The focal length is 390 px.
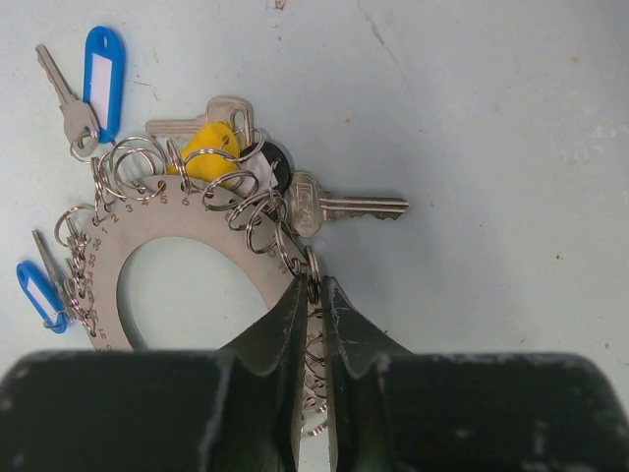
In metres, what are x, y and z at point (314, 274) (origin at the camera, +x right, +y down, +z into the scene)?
(-0.001, 0.014, 0.148)

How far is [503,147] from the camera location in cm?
12.0

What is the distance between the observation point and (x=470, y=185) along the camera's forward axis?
0.416 ft

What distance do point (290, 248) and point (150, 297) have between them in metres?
0.089

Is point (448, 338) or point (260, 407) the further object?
point (448, 338)

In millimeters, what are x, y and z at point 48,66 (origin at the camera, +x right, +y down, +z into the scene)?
(-126, -81, 178)

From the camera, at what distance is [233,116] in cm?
15.0

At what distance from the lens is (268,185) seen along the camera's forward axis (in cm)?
14.6

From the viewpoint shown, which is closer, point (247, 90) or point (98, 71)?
point (247, 90)

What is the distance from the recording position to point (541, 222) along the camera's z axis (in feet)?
0.400

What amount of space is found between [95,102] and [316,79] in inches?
4.24

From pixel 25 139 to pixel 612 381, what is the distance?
27.8 cm

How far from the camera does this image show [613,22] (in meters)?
0.103

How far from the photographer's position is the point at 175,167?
15.9 centimetres

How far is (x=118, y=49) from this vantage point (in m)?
0.160

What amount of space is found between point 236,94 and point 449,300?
4.40 inches

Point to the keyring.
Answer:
(187, 221)
